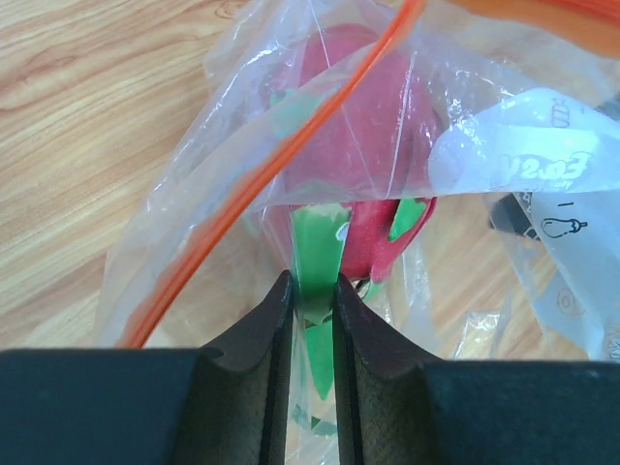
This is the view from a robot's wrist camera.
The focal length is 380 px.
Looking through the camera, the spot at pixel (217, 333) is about 20.3 cm away.
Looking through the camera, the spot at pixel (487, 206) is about 26.5 cm away.
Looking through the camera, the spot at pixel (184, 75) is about 20.7 cm away.
